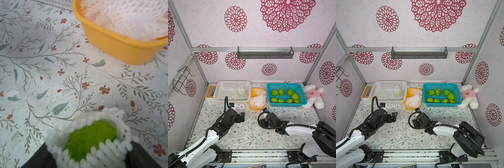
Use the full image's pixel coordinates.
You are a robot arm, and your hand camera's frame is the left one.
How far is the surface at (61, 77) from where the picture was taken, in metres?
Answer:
0.189
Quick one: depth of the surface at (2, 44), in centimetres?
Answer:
26.2
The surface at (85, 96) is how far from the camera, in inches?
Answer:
6.5
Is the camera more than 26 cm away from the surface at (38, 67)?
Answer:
No.
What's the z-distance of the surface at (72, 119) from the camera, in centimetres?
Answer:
15.9
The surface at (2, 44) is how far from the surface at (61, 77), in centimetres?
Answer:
20.3
